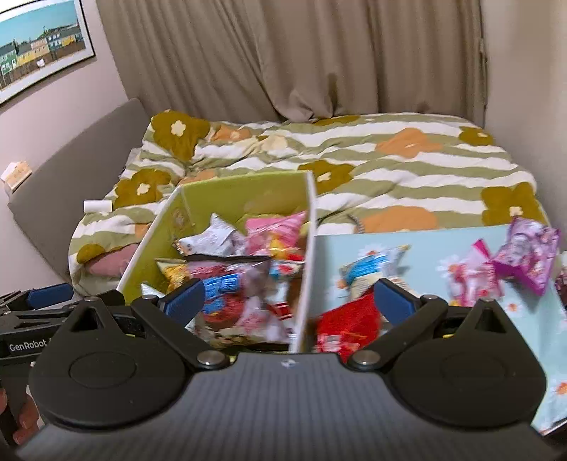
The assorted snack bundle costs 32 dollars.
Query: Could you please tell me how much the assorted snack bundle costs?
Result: The assorted snack bundle costs 32 dollars.
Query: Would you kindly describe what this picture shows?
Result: A black two-jawed gripper is held above an open box of colourful packets, with more packets on a light blue surface beside it and a patterned bed and curtains behind.
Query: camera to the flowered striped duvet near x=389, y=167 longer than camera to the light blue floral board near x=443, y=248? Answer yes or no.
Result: Yes.
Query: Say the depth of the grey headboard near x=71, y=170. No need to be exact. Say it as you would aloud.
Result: Eight hundred seventy-nine millimetres.
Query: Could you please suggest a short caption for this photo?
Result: Gripper over colourful packets
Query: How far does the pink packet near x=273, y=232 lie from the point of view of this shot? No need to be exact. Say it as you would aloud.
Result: Three hundred seventy-seven millimetres.
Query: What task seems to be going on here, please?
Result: The gripper seems to be moving small packets between an open box and the surface beside it.
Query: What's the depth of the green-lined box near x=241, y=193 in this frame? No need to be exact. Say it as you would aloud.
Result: Four hundred forty millimetres.
